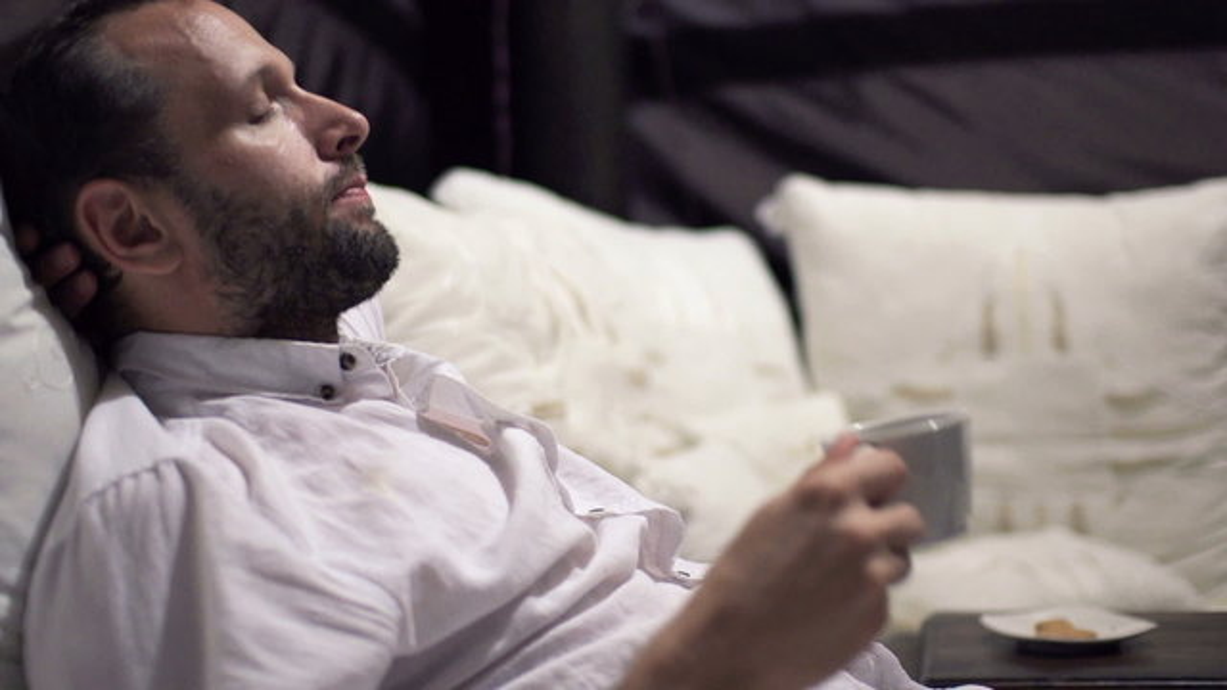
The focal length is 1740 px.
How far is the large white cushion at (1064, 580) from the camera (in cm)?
210.2
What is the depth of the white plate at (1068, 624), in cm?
167.5
